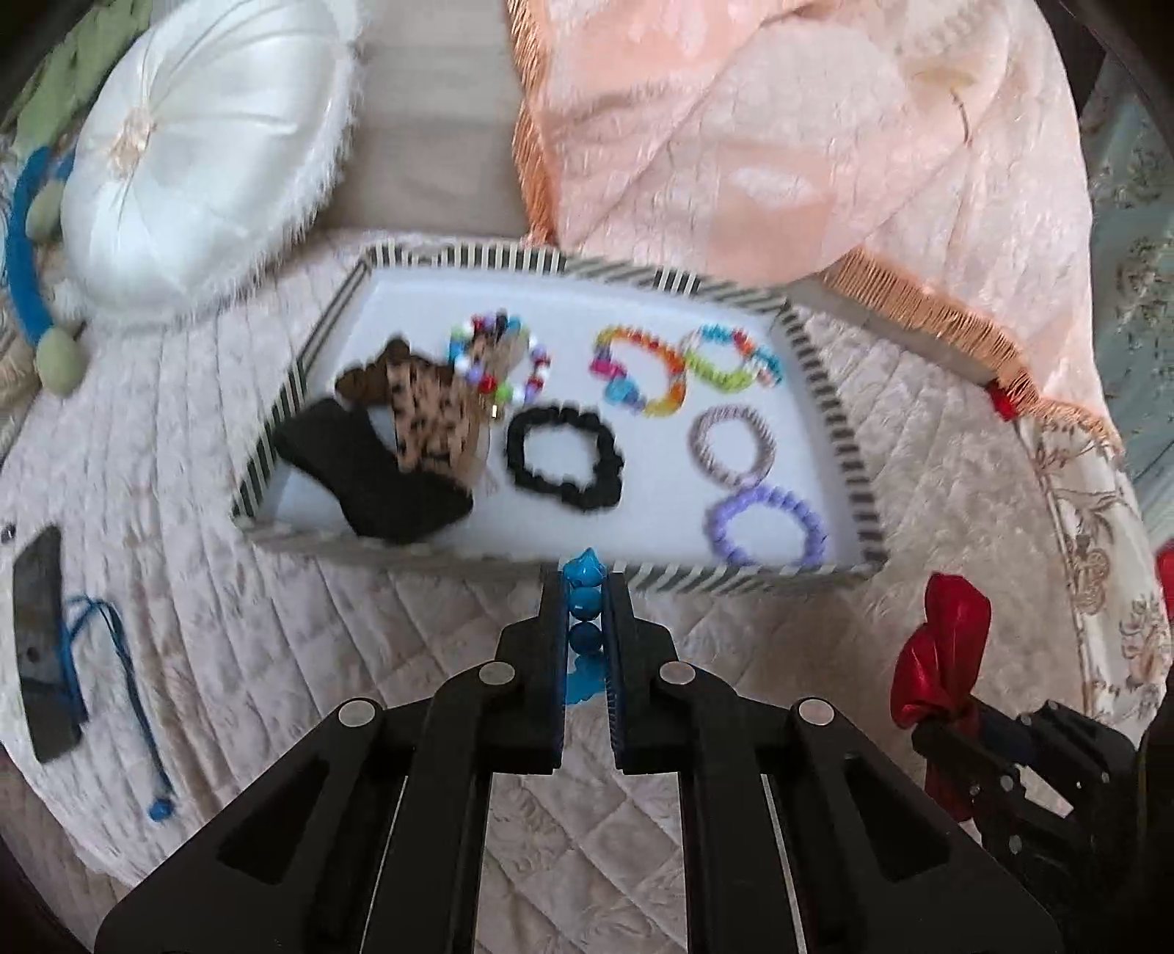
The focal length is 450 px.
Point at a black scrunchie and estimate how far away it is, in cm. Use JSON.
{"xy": [601, 494], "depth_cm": 22.5}
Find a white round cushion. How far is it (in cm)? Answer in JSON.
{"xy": [258, 160], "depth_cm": 20.5}
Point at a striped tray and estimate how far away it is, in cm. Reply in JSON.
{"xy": [821, 445], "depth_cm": 26.8}
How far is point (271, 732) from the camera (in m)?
0.142
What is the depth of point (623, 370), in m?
0.282
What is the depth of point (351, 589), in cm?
18.9
